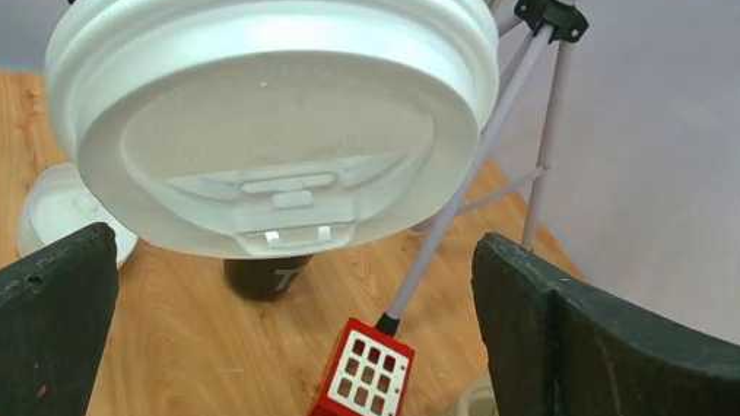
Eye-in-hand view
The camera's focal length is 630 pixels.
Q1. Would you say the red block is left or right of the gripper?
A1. right

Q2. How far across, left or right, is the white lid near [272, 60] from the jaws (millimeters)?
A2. left by 1

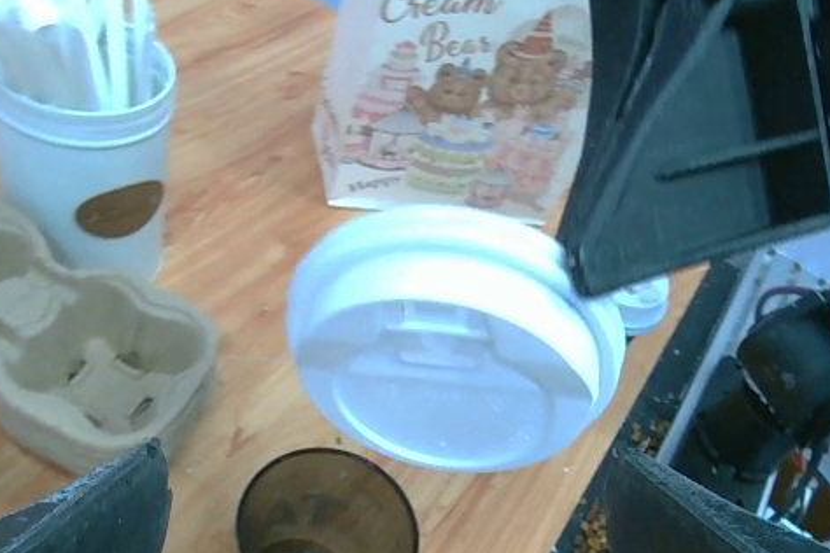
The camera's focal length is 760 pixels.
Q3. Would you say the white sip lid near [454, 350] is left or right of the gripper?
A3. right

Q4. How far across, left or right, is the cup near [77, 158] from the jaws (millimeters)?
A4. left by 176

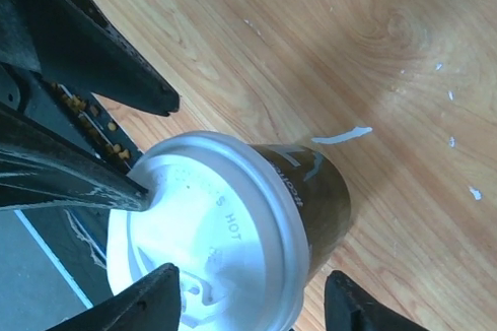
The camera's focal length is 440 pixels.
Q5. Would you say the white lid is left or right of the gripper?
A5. left

